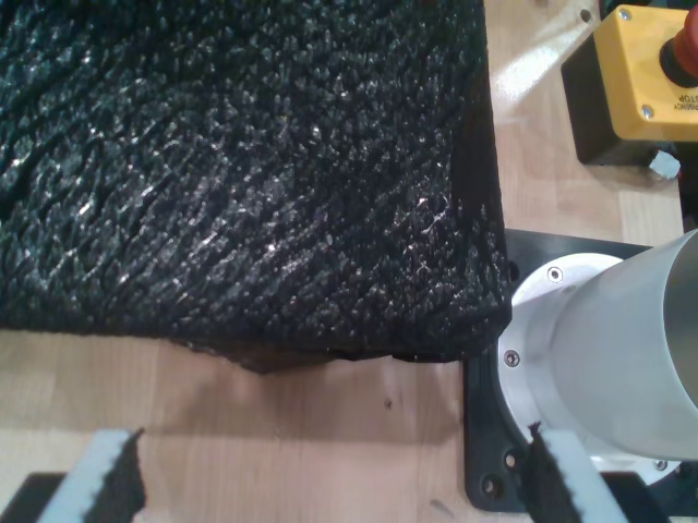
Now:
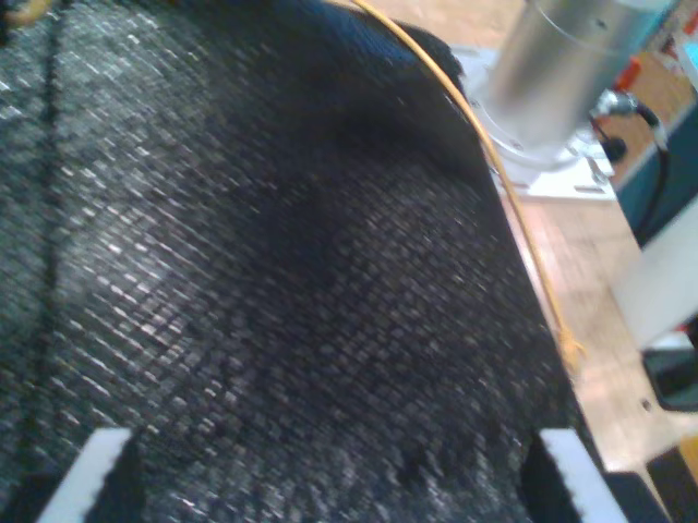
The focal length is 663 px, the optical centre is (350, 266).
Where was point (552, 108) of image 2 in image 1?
out of view
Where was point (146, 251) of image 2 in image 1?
out of view
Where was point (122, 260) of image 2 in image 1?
out of view
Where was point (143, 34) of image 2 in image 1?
out of view
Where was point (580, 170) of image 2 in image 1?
out of view
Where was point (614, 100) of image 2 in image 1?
out of view
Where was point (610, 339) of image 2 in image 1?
out of view
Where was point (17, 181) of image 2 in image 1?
out of view
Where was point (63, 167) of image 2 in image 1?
out of view
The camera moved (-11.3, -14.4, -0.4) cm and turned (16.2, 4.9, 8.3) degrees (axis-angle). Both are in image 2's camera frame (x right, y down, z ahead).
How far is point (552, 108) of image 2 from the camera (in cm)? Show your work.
In image 1: out of view, so can't triangulate
Depth ≈ 54.4 cm
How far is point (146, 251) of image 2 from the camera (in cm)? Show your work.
In image 1: out of view, so can't triangulate
Depth ≈ 34.9 cm
